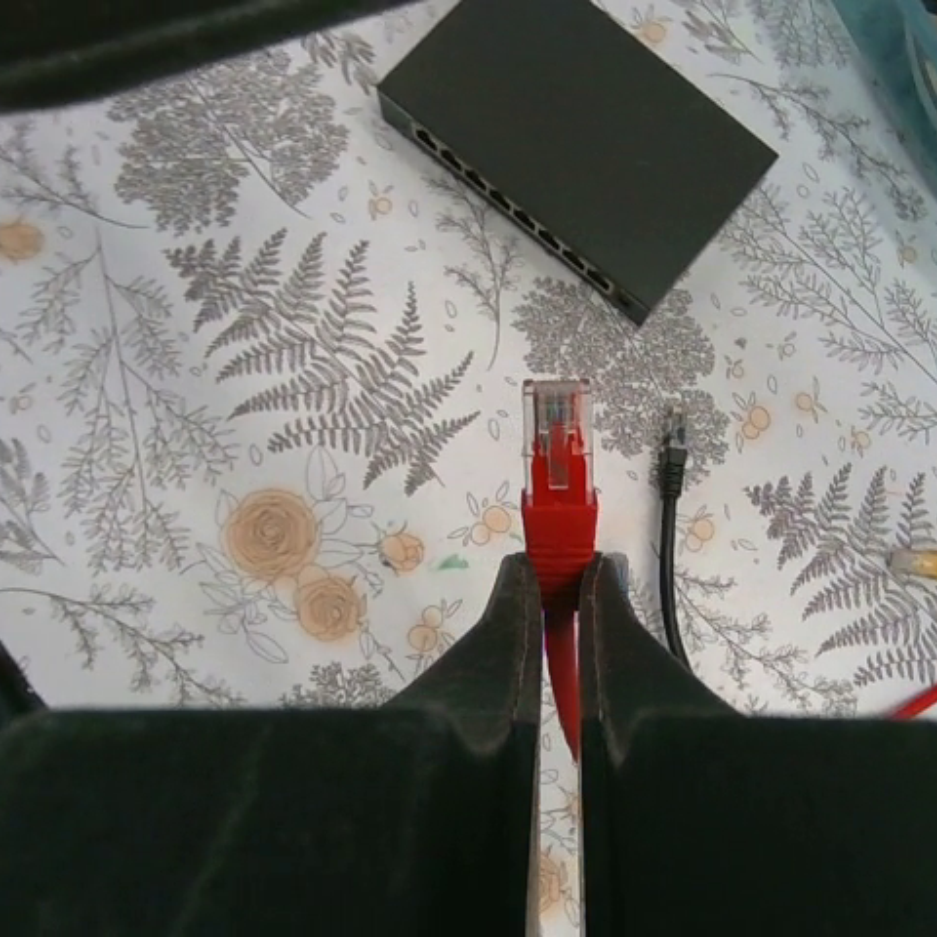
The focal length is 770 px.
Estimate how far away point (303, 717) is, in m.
0.04
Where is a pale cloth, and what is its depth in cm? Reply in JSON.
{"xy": [202, 508], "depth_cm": 33.2}
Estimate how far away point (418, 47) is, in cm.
34.2
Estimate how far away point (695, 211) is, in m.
0.34
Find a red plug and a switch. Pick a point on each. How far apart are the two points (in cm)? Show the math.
Red plug: at (559, 459), depth ≈ 13.1 cm
Switch: at (582, 147), depth ≈ 34.4 cm
Gap across the image ≈ 14.5 cm
Depth gap = 34.4 − 13.1 = 21.3 cm
Total distance = √(gap across the image² + depth gap²) = √(14.5² + 21.3²) = 25.8 cm
